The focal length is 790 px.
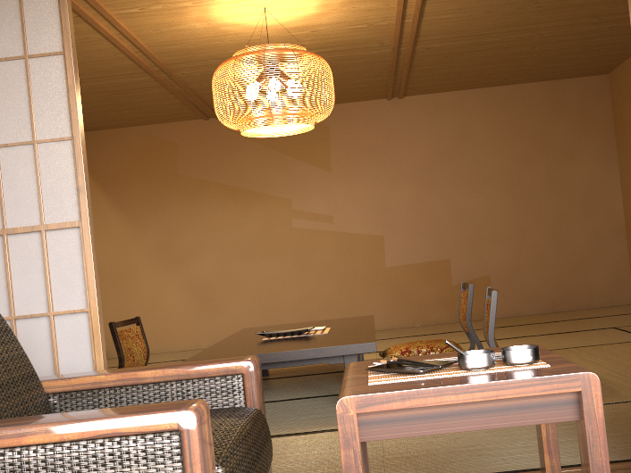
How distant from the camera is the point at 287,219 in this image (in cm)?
865

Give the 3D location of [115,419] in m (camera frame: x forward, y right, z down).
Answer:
(1.52, -0.38, 0.35)

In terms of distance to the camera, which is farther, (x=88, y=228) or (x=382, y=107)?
(x=382, y=107)

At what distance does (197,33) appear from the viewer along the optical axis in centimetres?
568

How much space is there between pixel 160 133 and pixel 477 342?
16.0 ft

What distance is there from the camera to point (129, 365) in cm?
541

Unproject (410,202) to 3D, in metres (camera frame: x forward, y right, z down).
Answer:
(8.56, 1.03, -0.37)

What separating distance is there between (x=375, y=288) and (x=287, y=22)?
369 centimetres

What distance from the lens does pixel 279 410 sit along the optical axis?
4372 mm

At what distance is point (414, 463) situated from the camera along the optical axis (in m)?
2.92

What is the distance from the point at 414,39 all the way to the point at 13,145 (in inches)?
164

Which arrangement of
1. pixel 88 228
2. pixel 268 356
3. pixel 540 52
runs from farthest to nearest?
1. pixel 540 52
2. pixel 268 356
3. pixel 88 228

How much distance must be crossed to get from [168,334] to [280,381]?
349 centimetres

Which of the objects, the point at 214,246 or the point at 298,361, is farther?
the point at 214,246

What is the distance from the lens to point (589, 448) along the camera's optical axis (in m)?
1.57

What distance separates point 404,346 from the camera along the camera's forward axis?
5336 mm

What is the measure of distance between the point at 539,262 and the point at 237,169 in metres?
3.43

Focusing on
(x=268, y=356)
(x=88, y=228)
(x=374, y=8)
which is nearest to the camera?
(x=88, y=228)

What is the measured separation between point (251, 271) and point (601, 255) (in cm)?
378

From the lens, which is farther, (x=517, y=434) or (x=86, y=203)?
(x=517, y=434)

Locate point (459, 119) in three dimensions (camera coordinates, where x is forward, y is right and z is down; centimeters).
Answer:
(855, 157, -127)

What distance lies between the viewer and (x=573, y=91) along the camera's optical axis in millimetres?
8472

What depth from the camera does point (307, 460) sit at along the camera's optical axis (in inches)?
125
